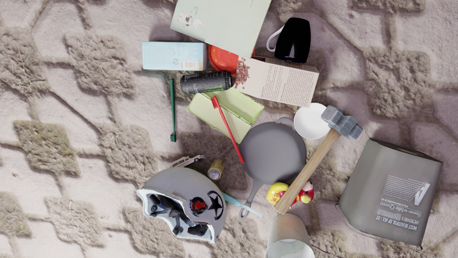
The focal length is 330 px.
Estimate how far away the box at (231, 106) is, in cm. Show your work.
Edges: (193, 82), (252, 124)
Actual size across the line of sight ≈ 20.7 cm
Size in the image = √((252 - 193)² + (124 - 82)²) = 72 px
Distance = focal length · actual size / size in the image = 330 · 20.7 / 72 = 94.9 cm
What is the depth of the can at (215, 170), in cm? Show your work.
Edges: (220, 158), (212, 180)
Actual size across the line of sight ≈ 6.6 cm
Size in the image = √((220 - 212)² + (180 - 158)²) = 23 px
Distance = focal length · actual size / size in the image = 330 · 6.6 / 23 = 94.7 cm
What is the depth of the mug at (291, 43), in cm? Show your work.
Edges: (292, 17), (292, 62)
Actual size across the line of sight ≈ 11.5 cm
Size in the image = 62 - 17 = 45 px
Distance = focal length · actual size / size in the image = 330 · 11.5 / 45 = 84.3 cm
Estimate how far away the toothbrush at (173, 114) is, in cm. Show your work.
Edges: (171, 78), (173, 142)
Actual size across the line of sight ≈ 18.6 cm
Size in the image = √((173 - 171)² + (142 - 78)²) = 64 px
Distance = focal length · actual size / size in the image = 330 · 18.6 / 64 = 95.9 cm
